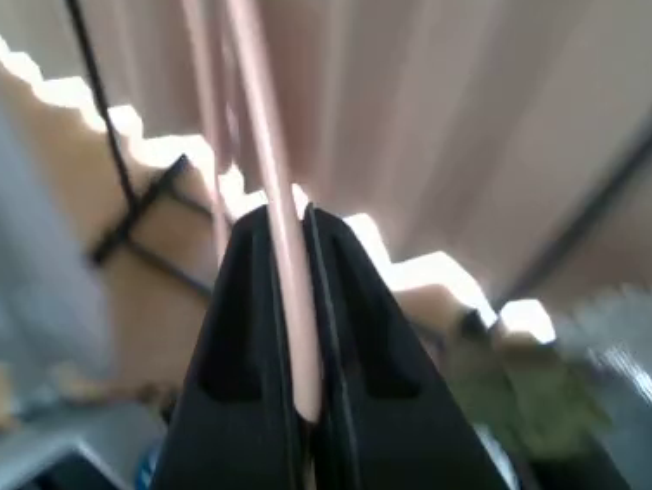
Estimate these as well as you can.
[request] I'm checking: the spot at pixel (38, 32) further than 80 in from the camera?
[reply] No.
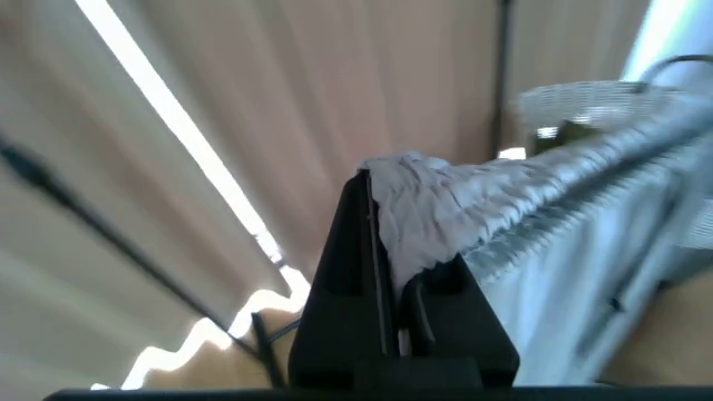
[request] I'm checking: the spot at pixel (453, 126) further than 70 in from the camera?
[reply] No.
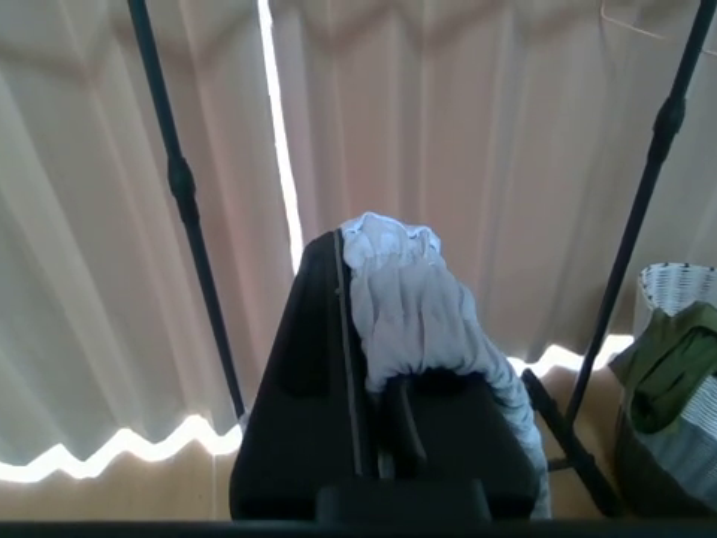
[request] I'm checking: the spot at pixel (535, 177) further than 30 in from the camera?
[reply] Yes.
